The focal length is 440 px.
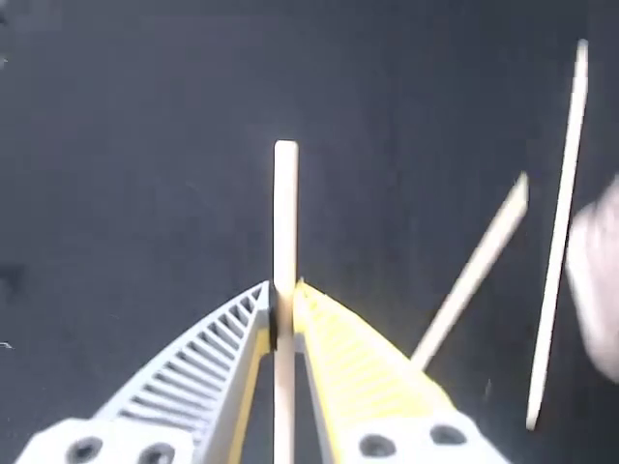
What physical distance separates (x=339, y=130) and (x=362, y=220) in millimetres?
63

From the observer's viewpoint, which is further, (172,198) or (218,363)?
(172,198)

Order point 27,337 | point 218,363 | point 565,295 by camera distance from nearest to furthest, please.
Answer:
point 218,363 → point 565,295 → point 27,337

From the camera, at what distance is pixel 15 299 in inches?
12.16

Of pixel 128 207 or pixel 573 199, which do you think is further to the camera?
pixel 128 207

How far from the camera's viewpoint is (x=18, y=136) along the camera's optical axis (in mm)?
364

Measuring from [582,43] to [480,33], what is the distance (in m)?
0.057

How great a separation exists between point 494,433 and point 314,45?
0.843ft

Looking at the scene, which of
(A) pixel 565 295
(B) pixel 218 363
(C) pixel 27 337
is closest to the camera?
(B) pixel 218 363

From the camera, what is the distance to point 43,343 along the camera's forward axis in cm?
28.9

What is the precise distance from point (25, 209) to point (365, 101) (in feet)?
0.869

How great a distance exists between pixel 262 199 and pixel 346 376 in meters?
0.196

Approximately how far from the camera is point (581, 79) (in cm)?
24.7

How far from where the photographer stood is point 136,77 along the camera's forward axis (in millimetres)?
347

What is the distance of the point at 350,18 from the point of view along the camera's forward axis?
0.998 ft

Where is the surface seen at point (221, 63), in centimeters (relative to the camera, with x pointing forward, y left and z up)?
(32.7, 5.8, 12.1)

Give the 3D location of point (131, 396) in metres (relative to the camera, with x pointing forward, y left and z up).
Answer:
(0.085, 0.032, -0.033)

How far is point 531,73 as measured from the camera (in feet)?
0.838

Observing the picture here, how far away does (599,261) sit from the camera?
0.215m

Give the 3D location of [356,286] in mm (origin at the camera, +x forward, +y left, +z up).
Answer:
(245, -32, -34)

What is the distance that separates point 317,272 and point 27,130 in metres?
0.279

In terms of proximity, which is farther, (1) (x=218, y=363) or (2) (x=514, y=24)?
(2) (x=514, y=24)

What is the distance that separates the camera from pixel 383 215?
25.5cm
